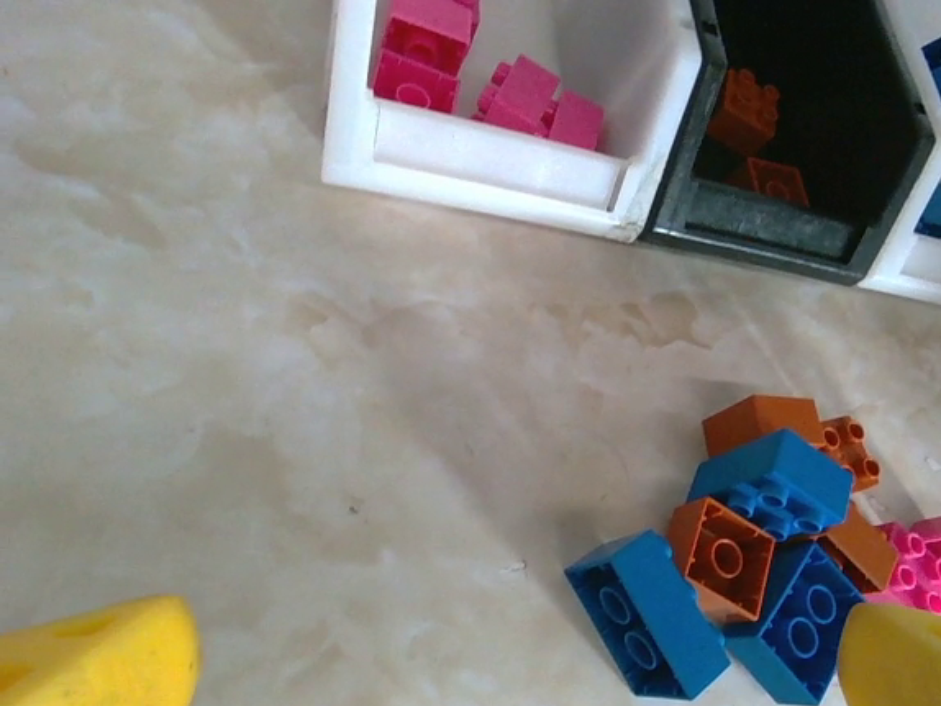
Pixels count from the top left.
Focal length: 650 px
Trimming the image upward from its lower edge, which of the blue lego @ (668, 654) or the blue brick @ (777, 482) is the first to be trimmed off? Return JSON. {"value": "the blue lego"}
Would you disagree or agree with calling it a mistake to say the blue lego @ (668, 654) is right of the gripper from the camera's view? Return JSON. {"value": "disagree"}
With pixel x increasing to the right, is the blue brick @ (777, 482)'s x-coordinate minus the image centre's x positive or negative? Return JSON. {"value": "positive"}
